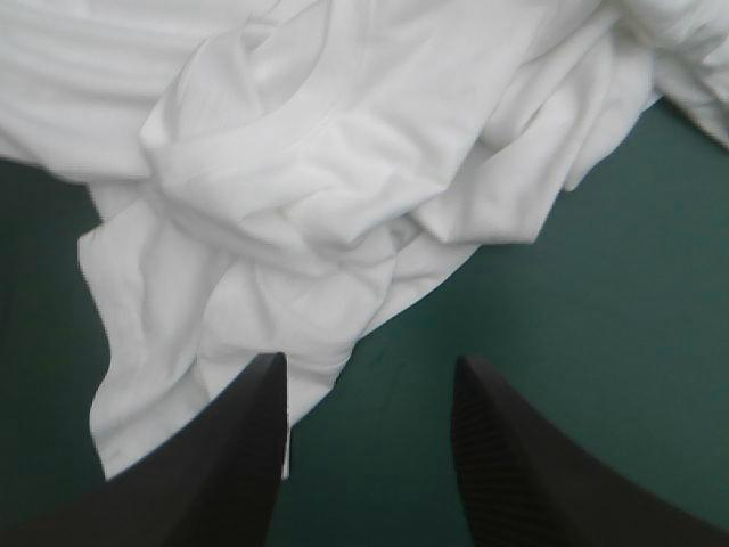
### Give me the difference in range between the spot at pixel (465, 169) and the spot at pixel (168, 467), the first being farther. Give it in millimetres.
223

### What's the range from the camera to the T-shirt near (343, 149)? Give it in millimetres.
303

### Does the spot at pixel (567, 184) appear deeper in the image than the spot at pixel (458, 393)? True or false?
True

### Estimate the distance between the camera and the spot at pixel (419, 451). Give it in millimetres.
303

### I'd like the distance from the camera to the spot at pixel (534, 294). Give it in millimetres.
297

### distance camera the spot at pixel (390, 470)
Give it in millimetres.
305

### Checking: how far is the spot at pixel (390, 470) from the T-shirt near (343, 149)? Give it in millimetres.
174

